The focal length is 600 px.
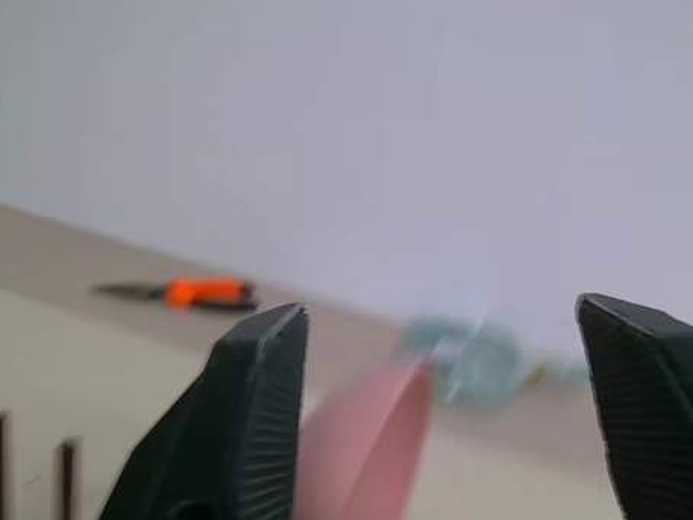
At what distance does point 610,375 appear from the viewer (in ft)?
0.278

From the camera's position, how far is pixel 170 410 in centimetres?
7.0

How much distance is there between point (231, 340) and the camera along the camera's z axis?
79mm

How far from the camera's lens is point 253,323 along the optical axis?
0.085m

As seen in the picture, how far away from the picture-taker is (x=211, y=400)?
6.8 centimetres

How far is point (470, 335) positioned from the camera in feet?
2.073

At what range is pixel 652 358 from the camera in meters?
0.071

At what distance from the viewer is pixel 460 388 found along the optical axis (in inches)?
21.32
